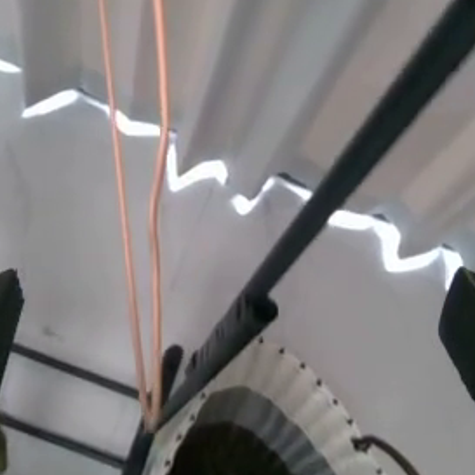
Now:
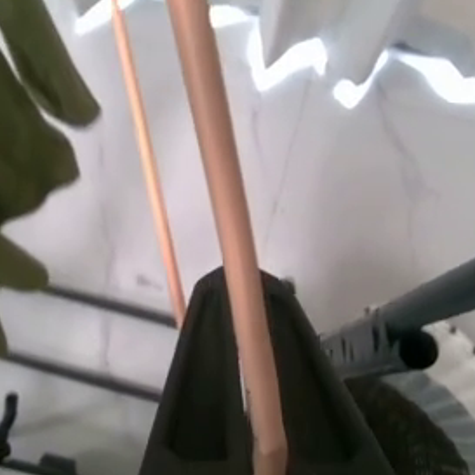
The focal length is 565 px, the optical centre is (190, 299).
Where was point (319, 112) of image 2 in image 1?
[217, 214]
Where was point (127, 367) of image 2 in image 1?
[23, 408]
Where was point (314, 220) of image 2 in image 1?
[205, 299]
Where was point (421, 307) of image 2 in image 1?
[265, 270]
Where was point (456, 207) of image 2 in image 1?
[320, 305]
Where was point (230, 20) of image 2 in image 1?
[153, 133]
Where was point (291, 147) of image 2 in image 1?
[192, 238]
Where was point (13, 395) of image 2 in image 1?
out of view
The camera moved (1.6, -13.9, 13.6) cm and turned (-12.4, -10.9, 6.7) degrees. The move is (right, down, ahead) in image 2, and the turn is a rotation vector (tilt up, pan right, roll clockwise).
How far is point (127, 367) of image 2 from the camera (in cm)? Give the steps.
In image 1: (23, 408)
Lens distortion: small
Without the rotation = (23, 408) rotated by (12.4, 10.9, -6.7) degrees = (143, 294)
Shift in y = 294 − 367 = -73 px
Pixels from centre = 294 − 299 = -5 px
Depth = (focal length × move down − pixels from centre × move ahead) / shift = (565 × (-13.9) − (-5) × 13.6) / (-73) = (-7853.5 − (-68)) / (-73) = -7785.5 / (-73) = 106.7 cm
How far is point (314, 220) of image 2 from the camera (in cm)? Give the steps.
In image 1: (205, 299)
Lens distortion: small
Without the rotation = (205, 299) rotated by (12.4, 10.9, -6.7) degrees = (309, 165)
Shift in y = 165 − 220 = -55 px
Pixels from centre = 165 − 299 = -134 px
Depth = (focal length × move down − pixels from centre × move ahead) / shift = (565 × (-13.9) − (-134) × 13.6) / (-55) = (-7853.5 − (-1822.4)) / (-55) = -6031.1 / (-55) = 109.7 cm
